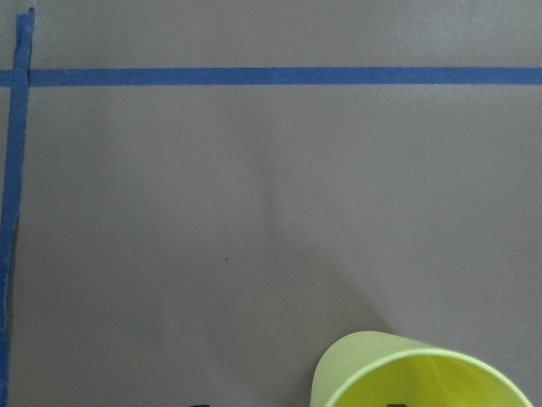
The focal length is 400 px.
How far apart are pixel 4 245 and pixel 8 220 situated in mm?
13

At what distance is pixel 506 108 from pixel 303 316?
156mm

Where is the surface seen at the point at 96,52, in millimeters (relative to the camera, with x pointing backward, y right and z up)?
(-223, -96, 84)

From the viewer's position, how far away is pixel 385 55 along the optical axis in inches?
8.72

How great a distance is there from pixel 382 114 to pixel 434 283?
3.67 inches

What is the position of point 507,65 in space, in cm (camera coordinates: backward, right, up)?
(-22.1, 13.0, 7.6)

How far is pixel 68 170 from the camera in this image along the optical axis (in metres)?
0.216

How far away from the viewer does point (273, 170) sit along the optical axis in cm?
21.5

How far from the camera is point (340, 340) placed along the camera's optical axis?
0.662 feet

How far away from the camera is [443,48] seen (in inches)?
8.73

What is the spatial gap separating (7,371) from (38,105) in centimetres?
14.1

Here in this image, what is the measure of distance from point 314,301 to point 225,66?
0.443ft

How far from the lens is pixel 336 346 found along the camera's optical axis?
0.645 feet

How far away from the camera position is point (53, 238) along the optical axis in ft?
0.695

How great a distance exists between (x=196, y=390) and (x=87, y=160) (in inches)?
5.25

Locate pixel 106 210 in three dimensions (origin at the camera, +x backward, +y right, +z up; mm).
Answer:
(-213, -87, -4)

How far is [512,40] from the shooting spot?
22.2 cm

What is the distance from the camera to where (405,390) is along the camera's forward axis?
19.9 cm
